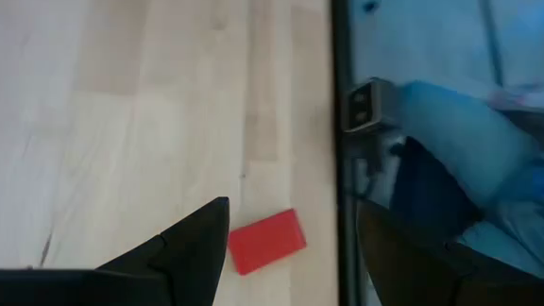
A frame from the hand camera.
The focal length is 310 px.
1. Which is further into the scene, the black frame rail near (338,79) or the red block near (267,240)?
the black frame rail
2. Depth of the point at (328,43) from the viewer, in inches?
13.3in
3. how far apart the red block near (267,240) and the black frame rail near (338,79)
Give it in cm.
18.4cm
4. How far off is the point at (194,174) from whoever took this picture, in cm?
25.1cm
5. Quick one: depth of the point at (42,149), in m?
0.216m
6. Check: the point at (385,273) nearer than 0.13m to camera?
yes
